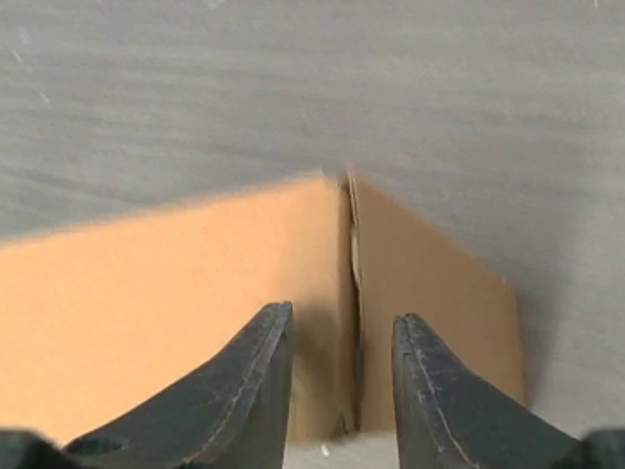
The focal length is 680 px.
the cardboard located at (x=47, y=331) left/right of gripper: left
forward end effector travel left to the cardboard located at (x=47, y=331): 0.019 metres
